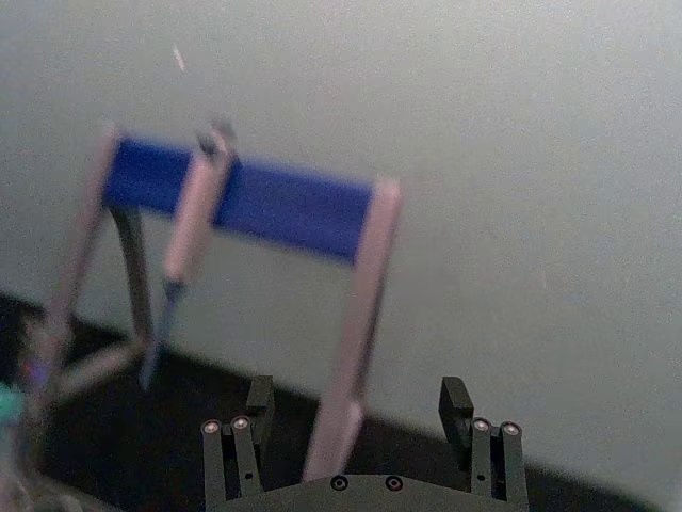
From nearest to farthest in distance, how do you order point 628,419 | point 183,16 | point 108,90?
point 628,419
point 183,16
point 108,90

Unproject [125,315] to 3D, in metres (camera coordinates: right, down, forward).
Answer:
(-0.296, 0.082, 0.580)

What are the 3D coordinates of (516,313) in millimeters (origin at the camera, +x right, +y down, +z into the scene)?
(190, 61, 448)

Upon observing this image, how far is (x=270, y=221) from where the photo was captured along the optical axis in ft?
1.201

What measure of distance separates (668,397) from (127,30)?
72.6 cm

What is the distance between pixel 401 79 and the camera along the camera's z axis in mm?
434

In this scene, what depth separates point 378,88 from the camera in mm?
441

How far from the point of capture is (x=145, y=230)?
54.2 cm

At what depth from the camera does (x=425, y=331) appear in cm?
47.5

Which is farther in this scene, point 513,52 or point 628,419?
point 628,419

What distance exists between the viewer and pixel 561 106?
0.403 metres

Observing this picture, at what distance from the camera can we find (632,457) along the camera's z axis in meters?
0.441

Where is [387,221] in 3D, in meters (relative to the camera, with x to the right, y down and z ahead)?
(0.039, -0.028, 0.337)

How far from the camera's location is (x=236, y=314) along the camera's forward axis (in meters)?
0.533

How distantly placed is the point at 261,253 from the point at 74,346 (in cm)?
27.1

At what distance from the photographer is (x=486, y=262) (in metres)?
0.446

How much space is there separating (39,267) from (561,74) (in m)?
0.701

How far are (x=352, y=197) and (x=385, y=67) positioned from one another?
0.175 meters

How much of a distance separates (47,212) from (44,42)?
22.0 centimetres

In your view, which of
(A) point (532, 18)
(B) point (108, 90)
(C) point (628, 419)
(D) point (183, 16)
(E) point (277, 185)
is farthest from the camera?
(B) point (108, 90)

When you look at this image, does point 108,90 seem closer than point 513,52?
No

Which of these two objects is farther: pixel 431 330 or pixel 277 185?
pixel 431 330

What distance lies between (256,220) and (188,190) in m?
0.061
